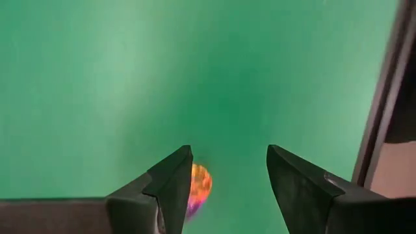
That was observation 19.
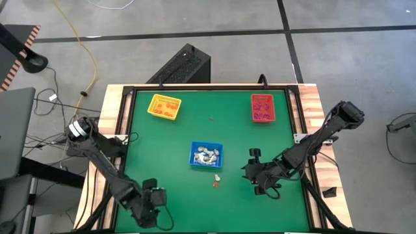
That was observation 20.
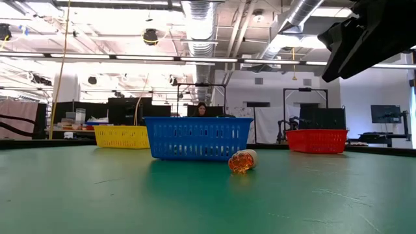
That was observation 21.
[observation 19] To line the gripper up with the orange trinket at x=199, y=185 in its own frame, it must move 3.8 centimeters down.
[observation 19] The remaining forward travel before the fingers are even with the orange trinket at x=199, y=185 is 2.5 centimeters.
